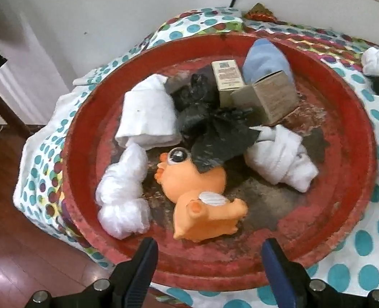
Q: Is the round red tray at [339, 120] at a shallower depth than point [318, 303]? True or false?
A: false
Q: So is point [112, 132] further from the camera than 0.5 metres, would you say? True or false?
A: false
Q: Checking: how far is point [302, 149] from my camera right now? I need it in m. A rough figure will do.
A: 0.17 metres
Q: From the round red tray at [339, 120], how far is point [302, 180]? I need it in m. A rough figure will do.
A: 0.11 metres
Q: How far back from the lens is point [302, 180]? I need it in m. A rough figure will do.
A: 0.17 metres
